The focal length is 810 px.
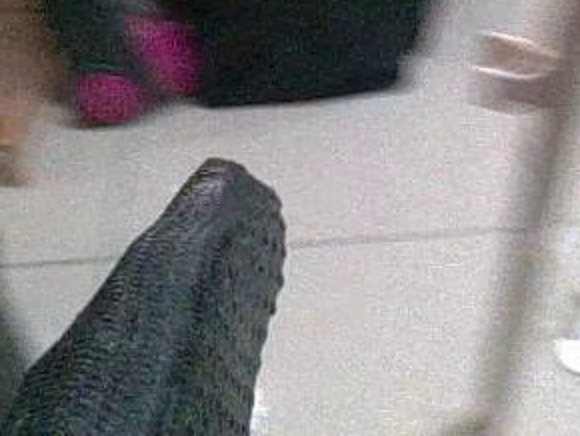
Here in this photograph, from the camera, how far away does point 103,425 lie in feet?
0.20

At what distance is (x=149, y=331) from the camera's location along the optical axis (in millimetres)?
69

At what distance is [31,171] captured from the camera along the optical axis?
1.09 metres

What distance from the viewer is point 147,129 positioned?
1.11 m

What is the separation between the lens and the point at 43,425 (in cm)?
6.4

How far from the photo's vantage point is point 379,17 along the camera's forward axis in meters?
1.01

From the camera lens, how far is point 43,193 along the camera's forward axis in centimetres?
106.1
